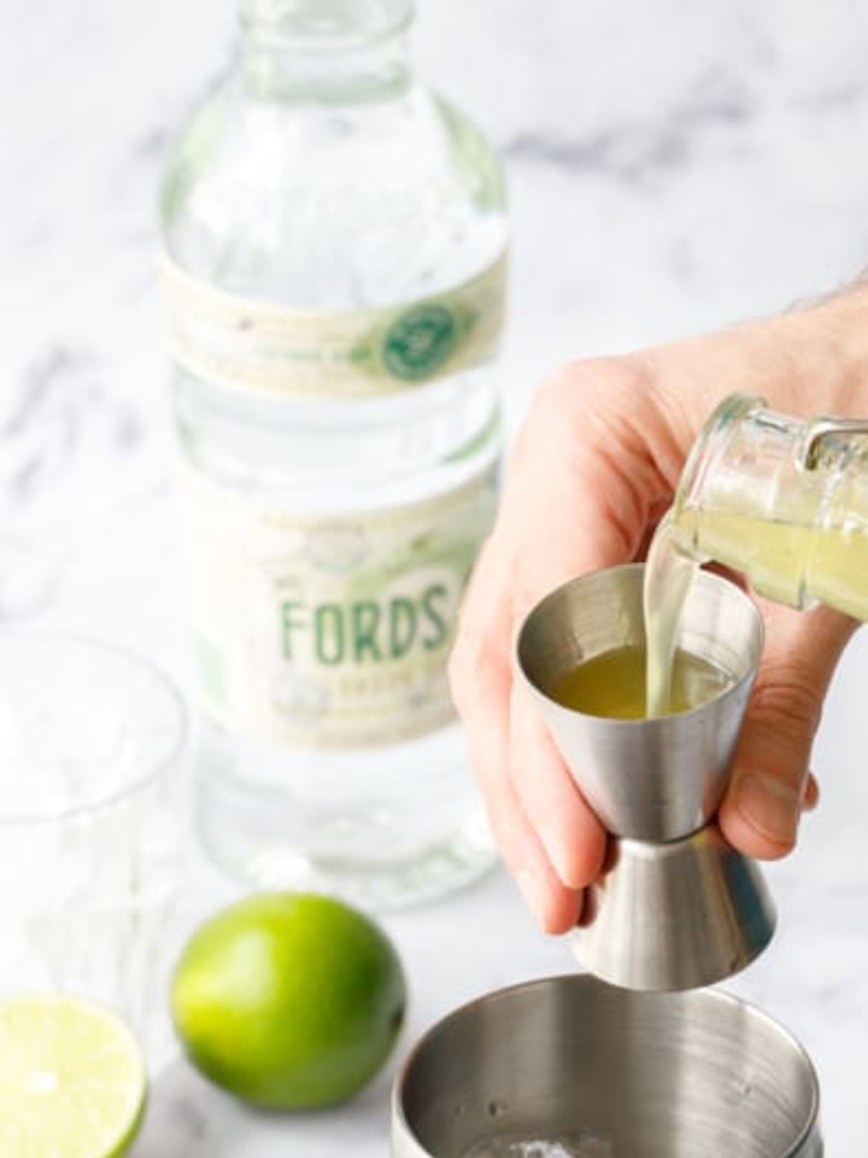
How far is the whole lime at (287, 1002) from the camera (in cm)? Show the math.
Edges: (169, 1002), (406, 1002)
Physical size: about 5.7 cm
Apparent size = 406 - 169 = 237 px
Focal length: about 4950 px
Distance = focal length * physical size / apparent size = 4950 * 5.7 / 237 = 119.1 cm
